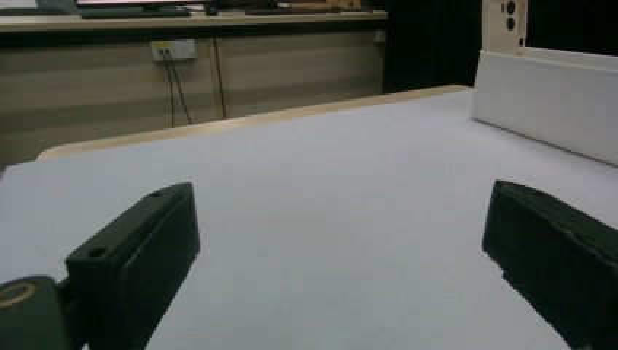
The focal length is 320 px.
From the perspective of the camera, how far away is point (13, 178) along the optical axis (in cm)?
31.4

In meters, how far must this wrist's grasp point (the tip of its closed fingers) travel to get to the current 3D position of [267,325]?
0.108

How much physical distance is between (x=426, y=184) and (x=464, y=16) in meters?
1.231

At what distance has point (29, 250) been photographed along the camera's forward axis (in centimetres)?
23.0

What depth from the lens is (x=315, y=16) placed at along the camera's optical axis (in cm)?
122.3

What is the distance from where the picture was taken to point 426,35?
1.391 m

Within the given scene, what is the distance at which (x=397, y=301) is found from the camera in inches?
7.65

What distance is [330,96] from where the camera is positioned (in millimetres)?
1801

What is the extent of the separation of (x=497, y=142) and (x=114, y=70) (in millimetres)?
1365

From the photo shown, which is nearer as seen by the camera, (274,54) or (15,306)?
(15,306)

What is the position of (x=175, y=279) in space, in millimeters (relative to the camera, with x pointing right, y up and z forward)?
(-34, -26, 80)

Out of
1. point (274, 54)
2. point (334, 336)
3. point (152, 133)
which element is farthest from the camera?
point (274, 54)

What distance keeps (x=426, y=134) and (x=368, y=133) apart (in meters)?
0.076

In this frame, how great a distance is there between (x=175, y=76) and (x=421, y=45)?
1.091 m

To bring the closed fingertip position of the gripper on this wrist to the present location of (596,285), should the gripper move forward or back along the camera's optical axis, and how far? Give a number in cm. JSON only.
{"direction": "back", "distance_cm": 5.1}

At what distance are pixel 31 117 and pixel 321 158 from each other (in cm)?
136.2

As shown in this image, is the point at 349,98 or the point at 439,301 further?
the point at 349,98

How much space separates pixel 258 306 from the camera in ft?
0.626

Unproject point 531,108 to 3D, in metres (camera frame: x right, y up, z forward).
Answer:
(0.274, 0.082, 0.388)

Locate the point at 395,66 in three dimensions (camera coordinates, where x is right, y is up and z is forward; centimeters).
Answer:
(39.1, 49.5, 143.3)

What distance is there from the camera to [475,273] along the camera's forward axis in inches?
8.40

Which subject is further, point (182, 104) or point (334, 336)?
point (182, 104)

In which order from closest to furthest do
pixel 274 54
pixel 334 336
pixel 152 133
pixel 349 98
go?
pixel 334 336 < pixel 152 133 < pixel 274 54 < pixel 349 98

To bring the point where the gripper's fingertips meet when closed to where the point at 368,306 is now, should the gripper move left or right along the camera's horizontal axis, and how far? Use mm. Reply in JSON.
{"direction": "right", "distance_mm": 26}

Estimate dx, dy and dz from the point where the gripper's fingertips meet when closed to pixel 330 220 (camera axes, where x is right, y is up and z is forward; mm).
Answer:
(7, -30, 148)

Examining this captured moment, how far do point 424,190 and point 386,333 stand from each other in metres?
0.160

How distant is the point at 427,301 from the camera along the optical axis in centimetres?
19.4
